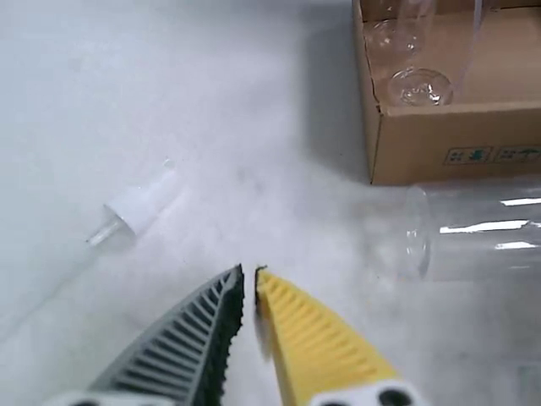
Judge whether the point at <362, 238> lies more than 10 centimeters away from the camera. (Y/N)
Y
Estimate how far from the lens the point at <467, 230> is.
Its depth is about 19.5 centimeters.
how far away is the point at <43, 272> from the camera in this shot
20.8 centimeters from the camera.
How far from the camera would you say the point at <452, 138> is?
Somewhere near 18.1 centimeters.
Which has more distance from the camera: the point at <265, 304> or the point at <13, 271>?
The point at <13, 271> is deeper.
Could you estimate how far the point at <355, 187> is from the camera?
Maybe 22.0 centimeters.
